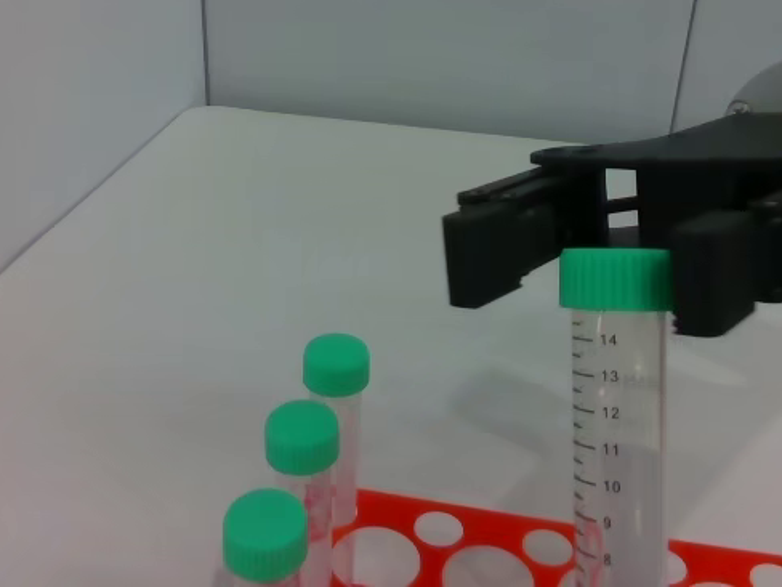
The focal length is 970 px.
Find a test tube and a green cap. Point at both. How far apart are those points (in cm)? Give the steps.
Test tube: pixel (303, 446), depth ≈ 26.3 cm
Green cap: pixel (335, 358), depth ≈ 30.0 cm
Offset across the image ≈ 1.9 cm
Depth offset = 30.0 − 26.3 = 3.7 cm
Straight-line distance = √(offset across the image² + depth offset²) = √(1.9² + 3.7²) = 4.2 cm
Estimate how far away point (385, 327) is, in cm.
52.4
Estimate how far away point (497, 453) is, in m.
0.44
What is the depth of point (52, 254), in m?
0.57
